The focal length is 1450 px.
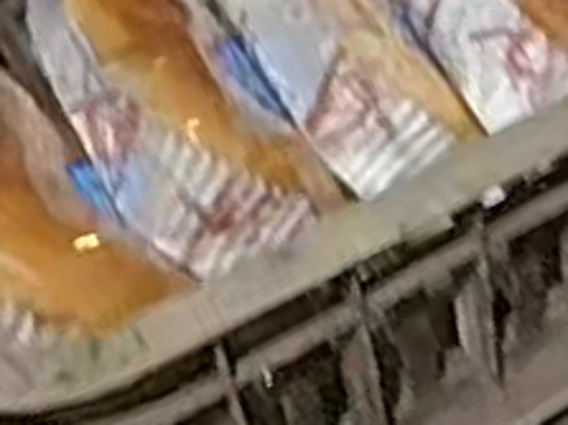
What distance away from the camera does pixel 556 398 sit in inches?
14.45

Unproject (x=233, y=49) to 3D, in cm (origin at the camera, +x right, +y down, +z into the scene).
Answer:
(-1.4, -4.7, 41.8)

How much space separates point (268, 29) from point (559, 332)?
11.9cm

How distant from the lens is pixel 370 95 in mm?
374

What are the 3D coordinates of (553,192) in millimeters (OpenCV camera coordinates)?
(63, -5, 336)

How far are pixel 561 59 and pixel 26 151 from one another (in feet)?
0.467

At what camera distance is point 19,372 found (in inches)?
11.49

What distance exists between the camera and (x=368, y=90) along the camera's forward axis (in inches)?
14.71

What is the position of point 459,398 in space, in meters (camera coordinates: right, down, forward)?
(0.044, 0.046, 0.360)

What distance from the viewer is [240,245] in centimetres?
36.4

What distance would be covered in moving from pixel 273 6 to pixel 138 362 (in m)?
0.150

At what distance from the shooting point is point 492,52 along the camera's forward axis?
0.367 m

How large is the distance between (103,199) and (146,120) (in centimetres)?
2.8

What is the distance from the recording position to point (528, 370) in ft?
1.212

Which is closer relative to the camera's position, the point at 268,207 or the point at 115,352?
the point at 115,352

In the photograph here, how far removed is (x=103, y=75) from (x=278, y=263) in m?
0.099

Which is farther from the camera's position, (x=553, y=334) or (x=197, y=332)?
(x=553, y=334)

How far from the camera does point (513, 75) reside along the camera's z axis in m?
0.361

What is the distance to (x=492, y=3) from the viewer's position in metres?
0.373

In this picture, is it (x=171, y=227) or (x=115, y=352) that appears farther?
(x=171, y=227)

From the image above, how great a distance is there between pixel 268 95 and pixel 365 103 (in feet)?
0.131
